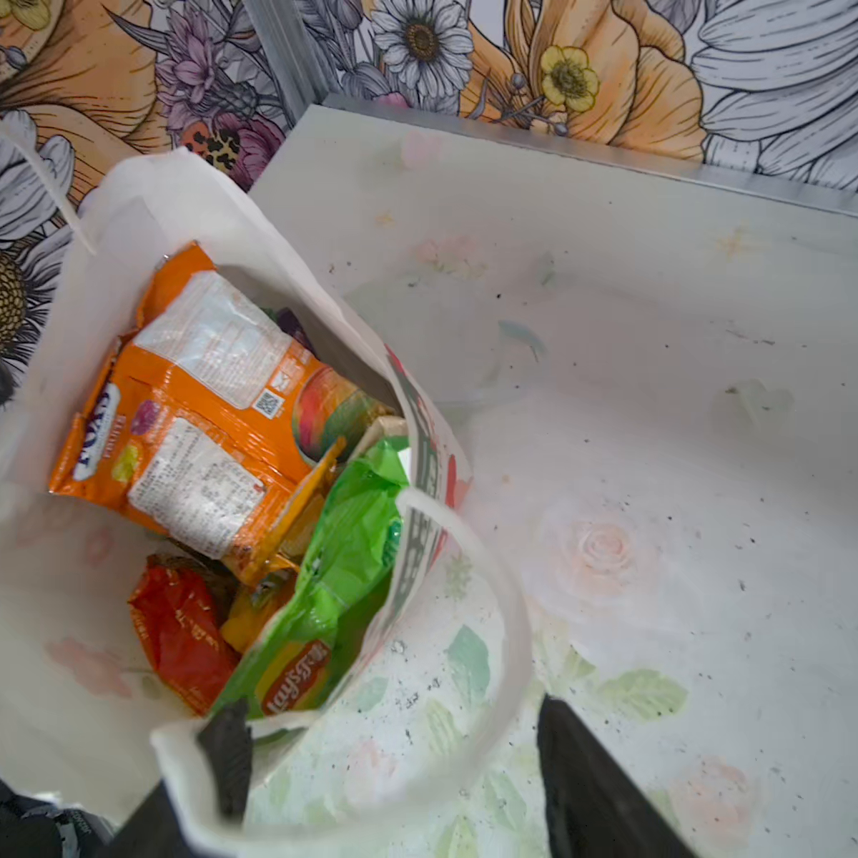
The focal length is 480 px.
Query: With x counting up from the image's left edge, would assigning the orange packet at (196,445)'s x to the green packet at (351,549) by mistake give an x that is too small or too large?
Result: too small
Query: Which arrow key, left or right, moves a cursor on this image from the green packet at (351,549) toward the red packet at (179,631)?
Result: left
